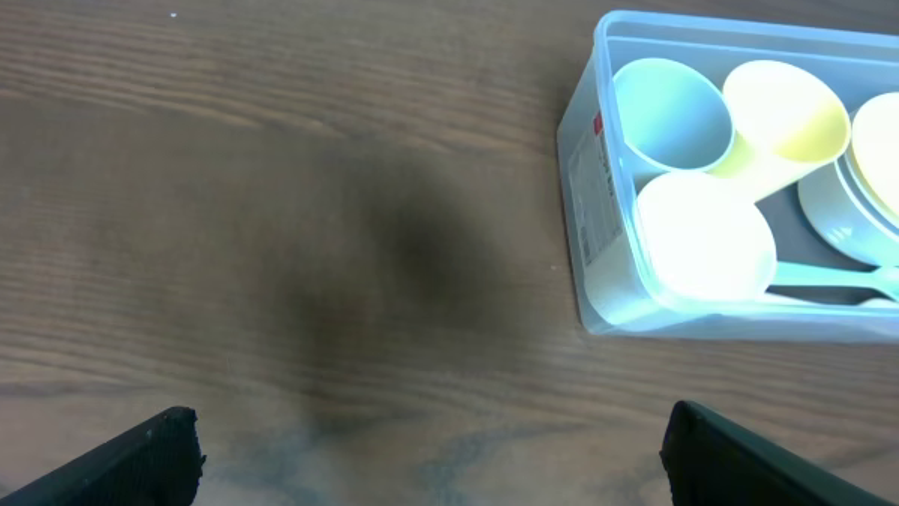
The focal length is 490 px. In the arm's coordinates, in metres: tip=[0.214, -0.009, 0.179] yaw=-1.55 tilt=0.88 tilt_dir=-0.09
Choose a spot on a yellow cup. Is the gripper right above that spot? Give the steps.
Yellow cup: pixel (790, 116)
Where the gripper would land: (373, 457)
Offset right in the image ≈ 0.244 m
Offset up in the image ≈ 0.197 m
Image right, in the arm's axes = (cos(yaw), sin(yaw)) = (cos(-1.55), sin(-1.55)) = (0.021, -1.000)
Image up, in the arm's axes = (-sin(yaw), cos(yaw)) = (1.000, 0.021)
Move = offset right * image right + offset up * image up = 0.244 * (0.021, -1.000) + 0.197 * (1.000, 0.021) = (0.202, -0.240) m
Target = tip + move = (0.214, -0.009) + (0.202, -0.240) = (0.416, -0.249) m
Distance to move = sqrt(0.202^2 + (-0.240)^2) = 0.314 m
Lined up (within 0.02 m)? 0.314 >= 0.02, so no
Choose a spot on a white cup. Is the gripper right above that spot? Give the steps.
White cup: pixel (704, 233)
Where the gripper would land: (373, 457)
Offset right in the image ≈ 0.155 m
Offset up in the image ≈ 0.104 m
Image right, in the arm's axes = (cos(yaw), sin(yaw)) = (cos(-1.55), sin(-1.55)) = (0.021, -1.000)
Image up, in the arm's axes = (-sin(yaw), cos(yaw)) = (1.000, 0.021)
Move = offset right * image right + offset up * image up = 0.155 * (0.021, -1.000) + 0.104 * (1.000, 0.021) = (0.107, -0.153) m
Target = tip + move = (0.214, -0.009) + (0.107, -0.153) = (0.321, -0.162) m
Distance to move = sqrt(0.107^2 + (-0.153)^2) = 0.187 m
Lined up (within 0.02 m)? 0.187 >= 0.02, so no
